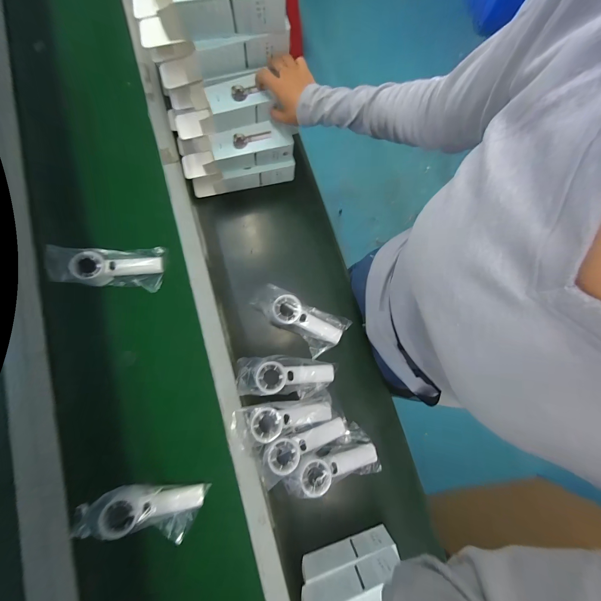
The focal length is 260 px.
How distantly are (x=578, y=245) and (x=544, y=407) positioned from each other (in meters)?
0.105

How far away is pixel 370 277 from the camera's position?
48.1 cm

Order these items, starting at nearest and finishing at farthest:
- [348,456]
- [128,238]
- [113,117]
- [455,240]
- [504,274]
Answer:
[504,274] < [455,240] < [348,456] < [113,117] < [128,238]

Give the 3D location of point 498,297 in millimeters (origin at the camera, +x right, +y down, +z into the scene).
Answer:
(133, -2, 177)

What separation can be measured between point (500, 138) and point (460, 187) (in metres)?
0.036

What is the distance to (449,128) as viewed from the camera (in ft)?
0.989

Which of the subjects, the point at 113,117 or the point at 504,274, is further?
the point at 113,117

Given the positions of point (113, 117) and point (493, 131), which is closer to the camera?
point (493, 131)

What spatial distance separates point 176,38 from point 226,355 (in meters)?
0.560

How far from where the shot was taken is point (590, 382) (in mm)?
146

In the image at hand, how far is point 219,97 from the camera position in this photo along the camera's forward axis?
0.485 meters

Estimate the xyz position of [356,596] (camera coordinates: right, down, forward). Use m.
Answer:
(0.083, 0.438, 0.390)

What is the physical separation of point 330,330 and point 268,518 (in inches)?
14.93

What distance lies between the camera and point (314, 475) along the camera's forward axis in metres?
0.468

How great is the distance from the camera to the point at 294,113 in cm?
46.8

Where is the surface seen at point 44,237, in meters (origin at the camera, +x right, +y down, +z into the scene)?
(-0.638, -0.157, 0.658)

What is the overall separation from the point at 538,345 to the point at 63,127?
0.885 m

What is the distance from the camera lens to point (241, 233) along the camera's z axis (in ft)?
2.065

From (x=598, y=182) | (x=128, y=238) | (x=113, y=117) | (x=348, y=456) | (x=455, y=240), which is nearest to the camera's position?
(x=598, y=182)

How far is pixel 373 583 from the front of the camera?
0.399 metres

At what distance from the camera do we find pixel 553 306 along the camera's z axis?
152mm

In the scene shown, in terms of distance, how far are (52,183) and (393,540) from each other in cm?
104.5

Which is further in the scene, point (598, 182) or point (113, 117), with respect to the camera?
point (113, 117)
